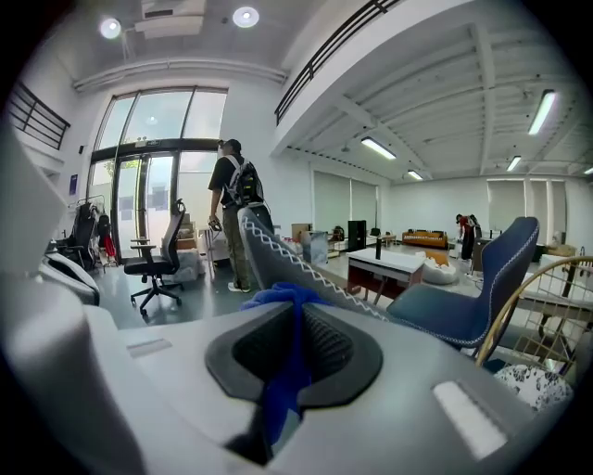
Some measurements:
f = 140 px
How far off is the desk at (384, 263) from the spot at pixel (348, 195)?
About 13.2 ft apart.
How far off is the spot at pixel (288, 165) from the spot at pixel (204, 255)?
About 9.5 ft apart.
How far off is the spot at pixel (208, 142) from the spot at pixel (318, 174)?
About 9.6 ft apart.
